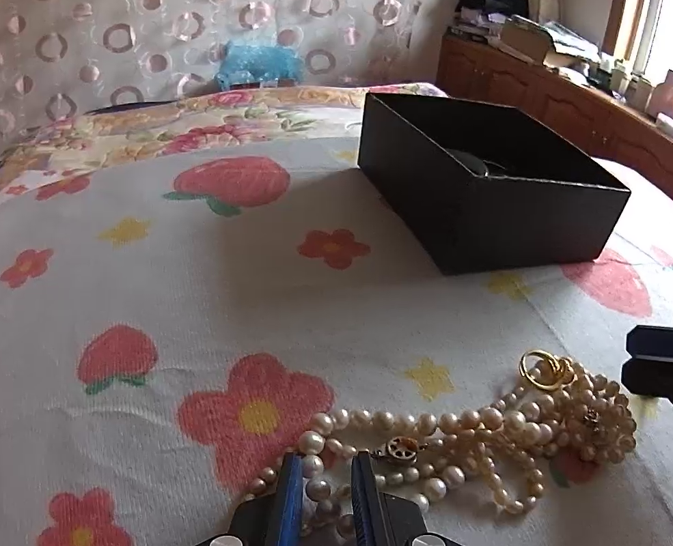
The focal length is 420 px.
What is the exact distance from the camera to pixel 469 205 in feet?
0.595

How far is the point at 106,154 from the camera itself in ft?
3.118

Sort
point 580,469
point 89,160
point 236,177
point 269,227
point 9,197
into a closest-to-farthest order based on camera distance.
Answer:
point 580,469
point 269,227
point 236,177
point 9,197
point 89,160

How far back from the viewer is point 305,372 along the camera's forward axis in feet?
0.508

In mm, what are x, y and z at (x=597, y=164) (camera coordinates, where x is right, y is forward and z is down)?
(166, 230, -79)

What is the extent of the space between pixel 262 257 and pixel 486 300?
0.112 metres

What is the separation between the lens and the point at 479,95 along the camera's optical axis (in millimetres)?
1898

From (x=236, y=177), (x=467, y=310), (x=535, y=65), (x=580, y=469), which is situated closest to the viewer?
(x=580, y=469)

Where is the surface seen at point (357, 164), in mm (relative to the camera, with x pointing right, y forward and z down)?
(15, 294, -78)

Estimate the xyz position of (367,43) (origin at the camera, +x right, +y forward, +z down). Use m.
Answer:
(0.159, 1.921, -1.191)

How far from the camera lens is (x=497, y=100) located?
1.782 meters

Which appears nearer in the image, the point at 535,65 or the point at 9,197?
the point at 9,197

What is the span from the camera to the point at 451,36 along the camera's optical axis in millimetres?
1959

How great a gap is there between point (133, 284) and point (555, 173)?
275 mm

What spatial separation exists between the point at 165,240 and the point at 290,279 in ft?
0.251

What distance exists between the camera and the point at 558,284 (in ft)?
0.709

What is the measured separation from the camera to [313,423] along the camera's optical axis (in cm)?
13.5

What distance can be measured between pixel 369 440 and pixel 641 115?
67.34 inches

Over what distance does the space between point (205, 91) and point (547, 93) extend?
1524mm

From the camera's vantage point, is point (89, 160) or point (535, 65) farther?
point (535, 65)

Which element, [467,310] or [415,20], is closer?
[467,310]

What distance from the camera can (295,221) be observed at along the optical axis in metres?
0.235

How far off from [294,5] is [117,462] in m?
2.123
